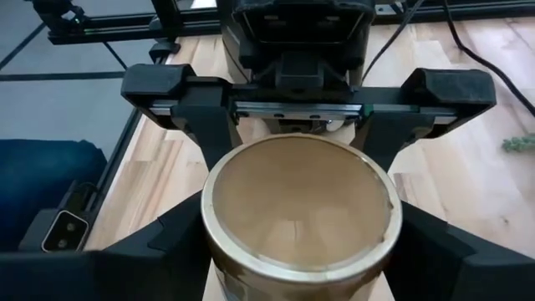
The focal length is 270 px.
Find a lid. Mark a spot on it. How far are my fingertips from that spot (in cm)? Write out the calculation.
Where the fingertips would meet: pixel (295, 198), depth ≈ 10.9 cm
Lid: pixel (302, 206), depth ≈ 8.7 cm
Ahead = object depth − fingertip depth = 8.7 − 10.9 = -2.2 cm
Right of the fingertips ≈ 0.0 cm
Down from the fingertips ≈ -0.1 cm
Distance = √(ahead² + right² + down²) = √((-2.2)² + 0.0² + (-0.1)²) = 2.2 cm
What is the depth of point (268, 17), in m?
0.111
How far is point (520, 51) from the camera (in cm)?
43.3
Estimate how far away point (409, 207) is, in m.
0.087
